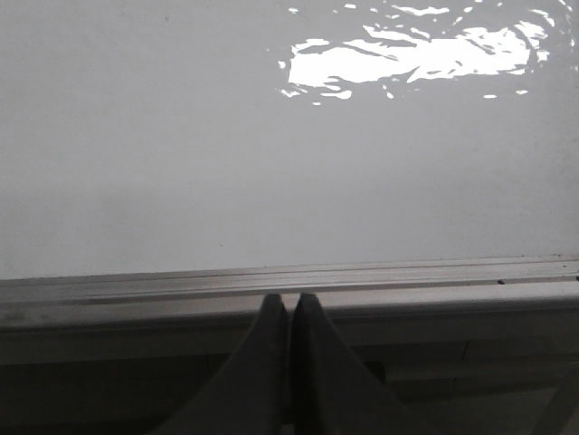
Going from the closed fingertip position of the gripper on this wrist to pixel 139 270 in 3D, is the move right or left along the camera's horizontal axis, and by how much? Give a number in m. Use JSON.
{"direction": "left", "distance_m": 0.064}

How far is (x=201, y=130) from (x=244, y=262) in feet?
0.203

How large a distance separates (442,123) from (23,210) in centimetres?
18.8

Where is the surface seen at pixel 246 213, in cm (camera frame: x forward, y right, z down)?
(19.5, -1.9, 0.6)

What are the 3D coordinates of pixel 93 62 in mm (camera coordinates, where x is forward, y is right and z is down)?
(205, -89, -62)

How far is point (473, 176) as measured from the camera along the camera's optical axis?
19.8 centimetres

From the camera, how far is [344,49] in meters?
0.207

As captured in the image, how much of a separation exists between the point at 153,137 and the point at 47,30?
0.071 metres

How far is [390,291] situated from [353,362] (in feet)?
0.355

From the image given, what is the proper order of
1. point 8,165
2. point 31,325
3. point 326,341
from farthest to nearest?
point 8,165
point 31,325
point 326,341

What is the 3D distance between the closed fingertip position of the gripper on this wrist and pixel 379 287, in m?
0.079

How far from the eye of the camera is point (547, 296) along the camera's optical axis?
0.607 ft

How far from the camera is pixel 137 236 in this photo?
0.193m

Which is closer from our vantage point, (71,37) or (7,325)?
(7,325)

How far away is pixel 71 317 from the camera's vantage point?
179 mm

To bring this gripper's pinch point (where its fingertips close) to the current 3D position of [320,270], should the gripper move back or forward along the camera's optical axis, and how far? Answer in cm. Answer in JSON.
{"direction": "forward", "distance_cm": 7.5}

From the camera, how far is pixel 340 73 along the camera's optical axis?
206 millimetres

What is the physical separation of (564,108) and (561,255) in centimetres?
6.6

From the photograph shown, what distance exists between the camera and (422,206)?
0.196 meters

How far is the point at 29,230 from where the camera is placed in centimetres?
19.3

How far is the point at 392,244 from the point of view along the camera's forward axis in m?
0.194

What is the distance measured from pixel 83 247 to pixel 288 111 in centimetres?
10.7

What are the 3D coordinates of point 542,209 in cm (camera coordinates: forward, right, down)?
(19.6, 11.0, 0.4)

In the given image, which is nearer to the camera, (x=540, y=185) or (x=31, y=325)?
(x=31, y=325)

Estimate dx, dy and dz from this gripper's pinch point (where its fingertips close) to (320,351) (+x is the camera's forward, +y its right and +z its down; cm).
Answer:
(-3.2, 0.6, -0.4)

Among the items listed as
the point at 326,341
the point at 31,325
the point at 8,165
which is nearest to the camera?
the point at 326,341

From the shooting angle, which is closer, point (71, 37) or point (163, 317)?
point (163, 317)
